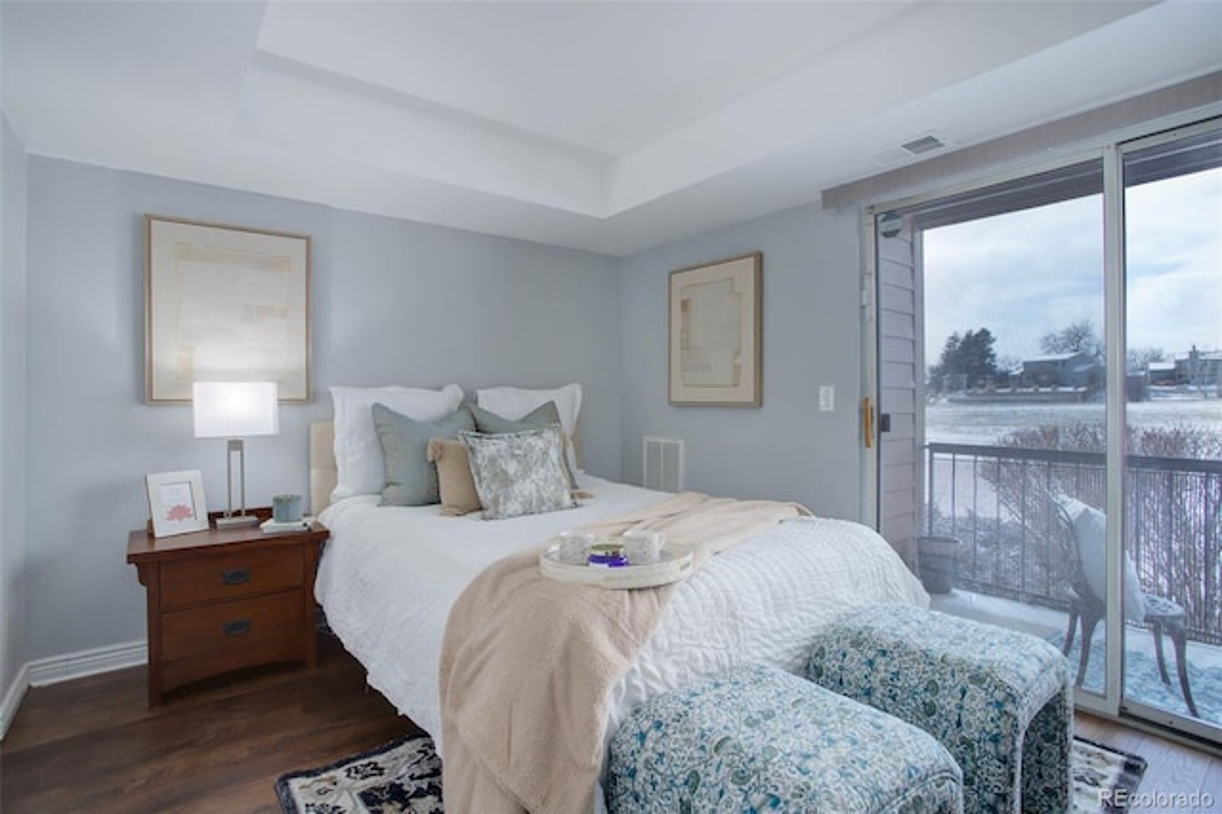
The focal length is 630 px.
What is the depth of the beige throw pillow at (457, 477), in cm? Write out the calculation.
Edges: (443, 438), (463, 515)
Actual size ≈ 35.0 cm
Size in the image = √((463 − 443)² + (515 − 438)²) = 80 px
Depth = focal length × actual size ÷ size in the image = 630 × 35.0 ÷ 80 = 275.6 cm
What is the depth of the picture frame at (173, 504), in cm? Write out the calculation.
Edges: (172, 471), (180, 535)
Actual size ≈ 27.3 cm
Size in the image = √((180 − 172)² + (535 − 471)²) = 64 px
Depth = focal length × actual size ÷ size in the image = 630 × 27.3 ÷ 64 = 268.7 cm
